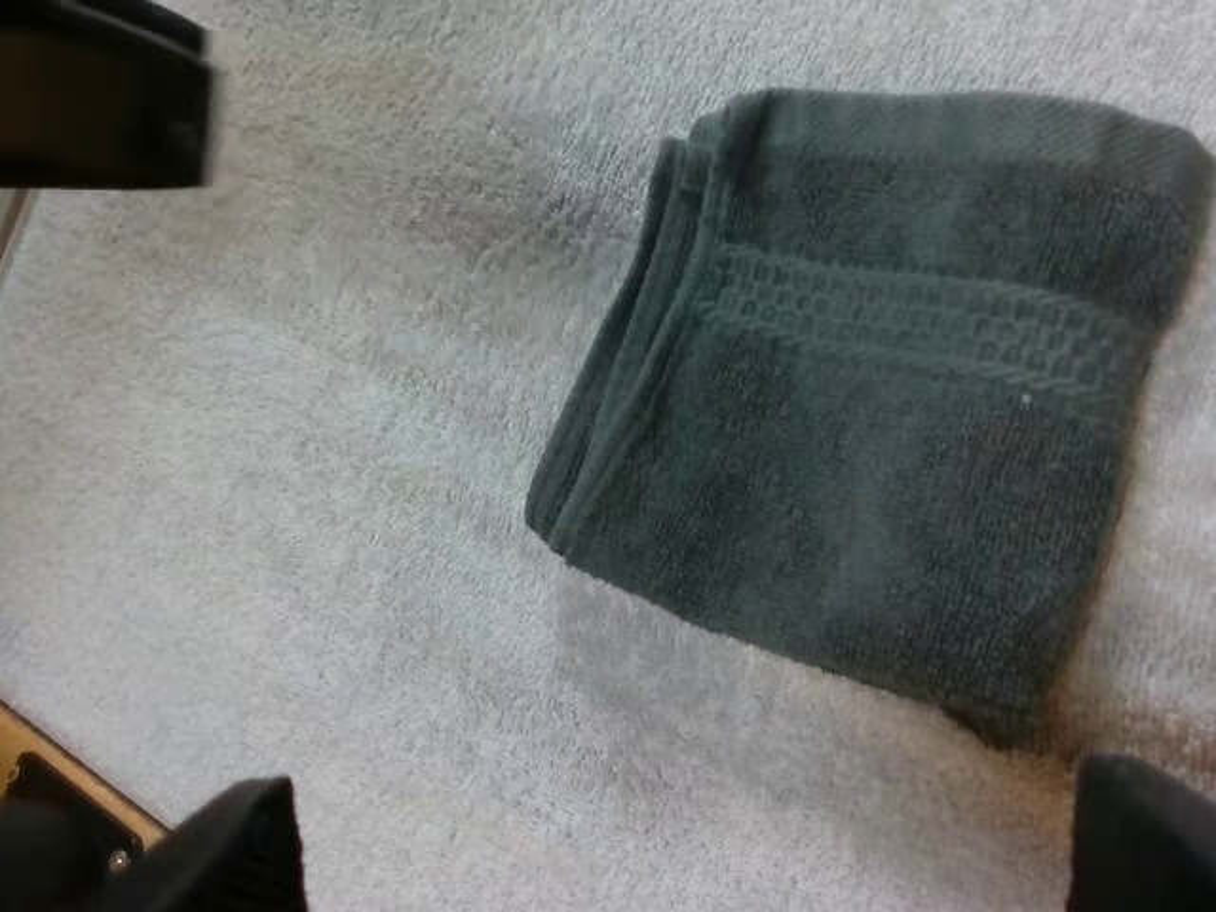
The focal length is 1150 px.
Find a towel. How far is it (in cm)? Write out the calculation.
Position in the image: (838, 441)
Opposite edges: (770, 648), (984, 93)
Apparent size = √((984 − 770)² + (648 − 93)²) = 595 px
True size ≈ 16.0 cm
Depth = focal length × true size / apparent size = 1150 × 16.0 / 595 = 30.9 cm
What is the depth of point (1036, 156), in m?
0.303
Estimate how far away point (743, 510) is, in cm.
32.0
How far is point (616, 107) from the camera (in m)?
0.371
